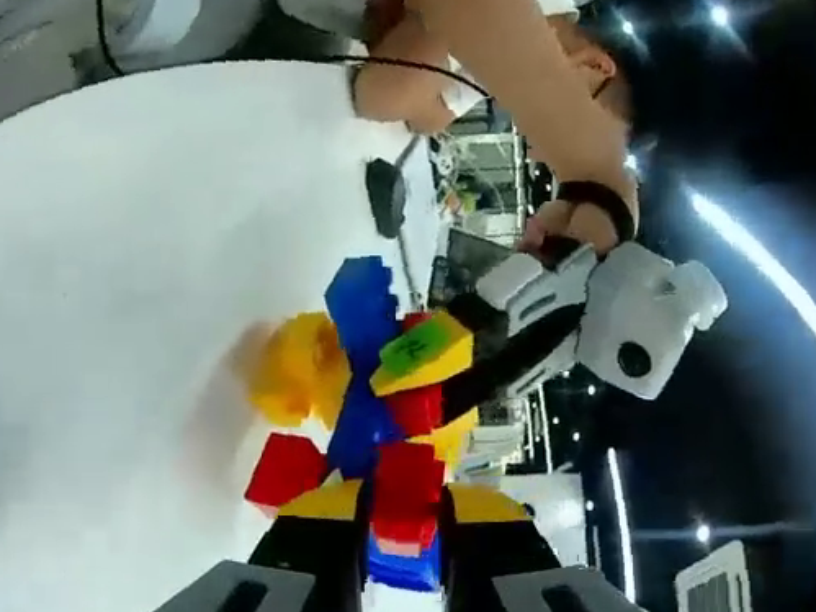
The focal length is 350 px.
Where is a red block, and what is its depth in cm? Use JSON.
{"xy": [291, 467], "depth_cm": 12.1}
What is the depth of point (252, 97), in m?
0.164
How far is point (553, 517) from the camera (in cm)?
422.8
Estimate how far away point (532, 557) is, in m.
0.061
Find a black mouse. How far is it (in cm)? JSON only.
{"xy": [386, 187], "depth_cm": 37.3}
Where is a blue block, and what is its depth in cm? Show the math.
Pixel: (360, 303)
Edges: (353, 259), (374, 372)
Span in pixels = sqrt((374 - 353)^2 + (372 - 259)^2) = 115 px
Physical span: about 5.2 cm
Distance = focal length * physical span / span in pixels = 350 * 5.2 / 115 = 15.8 cm
